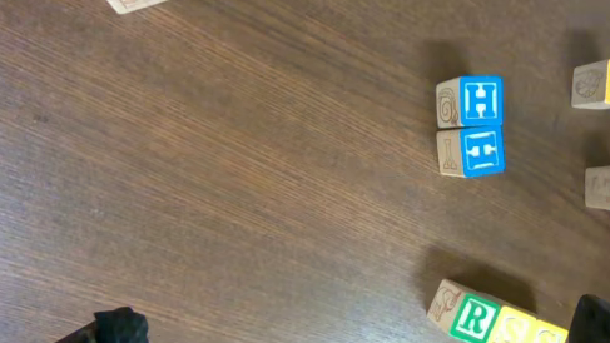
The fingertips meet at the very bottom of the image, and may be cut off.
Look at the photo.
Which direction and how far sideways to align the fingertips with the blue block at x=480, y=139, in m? Looks like 0.09 meters to the right.
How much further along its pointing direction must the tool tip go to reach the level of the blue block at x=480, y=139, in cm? 17 centimeters in the pointing direction.
